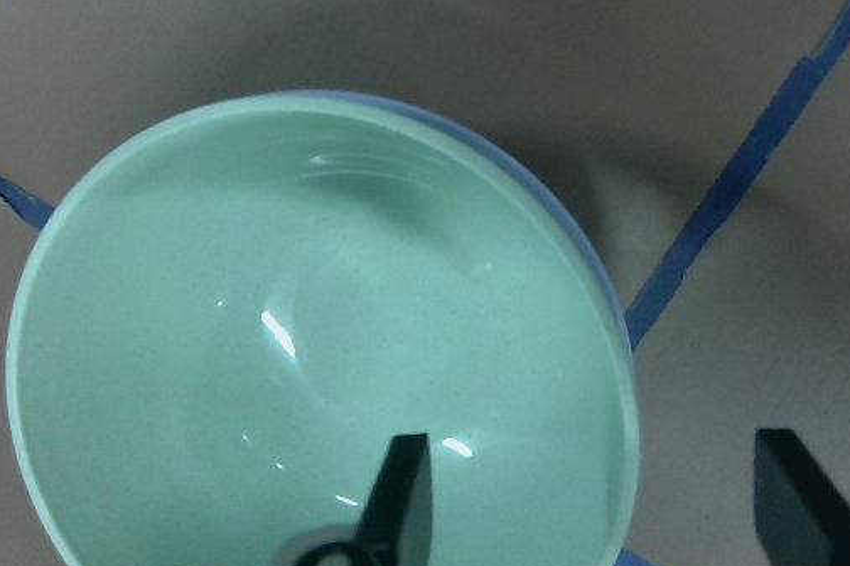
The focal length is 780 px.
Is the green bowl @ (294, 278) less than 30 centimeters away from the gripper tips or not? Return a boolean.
True

